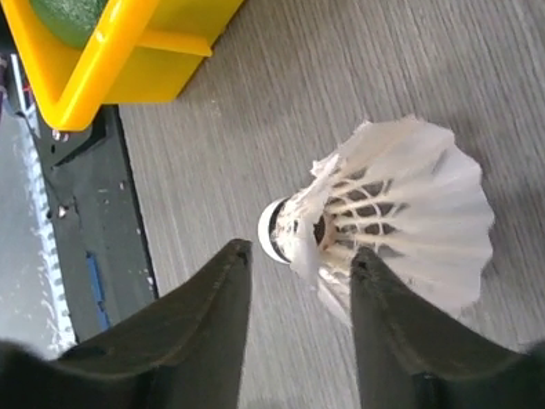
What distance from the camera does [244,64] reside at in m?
0.240

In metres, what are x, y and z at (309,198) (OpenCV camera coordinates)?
(0.012, -0.002, 0.175)

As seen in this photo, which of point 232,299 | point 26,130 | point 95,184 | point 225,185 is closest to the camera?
point 232,299

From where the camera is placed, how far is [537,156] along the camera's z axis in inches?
6.11

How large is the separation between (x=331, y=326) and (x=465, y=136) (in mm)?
94

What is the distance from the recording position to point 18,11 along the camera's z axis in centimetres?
25.9

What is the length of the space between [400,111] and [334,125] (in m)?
0.030

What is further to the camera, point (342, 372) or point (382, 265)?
point (342, 372)

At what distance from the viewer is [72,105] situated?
0.226 metres

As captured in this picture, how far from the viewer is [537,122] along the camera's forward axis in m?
0.154

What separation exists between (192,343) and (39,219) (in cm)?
35.7

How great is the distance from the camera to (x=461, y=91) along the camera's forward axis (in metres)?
0.170

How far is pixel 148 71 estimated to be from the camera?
0.239 metres

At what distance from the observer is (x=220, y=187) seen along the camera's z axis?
10.23 inches

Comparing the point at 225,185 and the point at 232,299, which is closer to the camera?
the point at 232,299

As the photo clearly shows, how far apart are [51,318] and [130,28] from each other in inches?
10.62

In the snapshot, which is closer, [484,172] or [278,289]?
[484,172]

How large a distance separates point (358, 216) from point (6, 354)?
132mm

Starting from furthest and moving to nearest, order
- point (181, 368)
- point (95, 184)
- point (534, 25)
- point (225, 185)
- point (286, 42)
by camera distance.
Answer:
point (95, 184), point (225, 185), point (286, 42), point (534, 25), point (181, 368)

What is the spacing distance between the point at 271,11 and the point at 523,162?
12.3 cm

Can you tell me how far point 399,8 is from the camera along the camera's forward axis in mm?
183

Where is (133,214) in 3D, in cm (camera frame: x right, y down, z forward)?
(-7.9, 0.6, 31.3)

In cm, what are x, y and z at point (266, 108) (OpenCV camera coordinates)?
(-0.2, -4.1, 23.3)
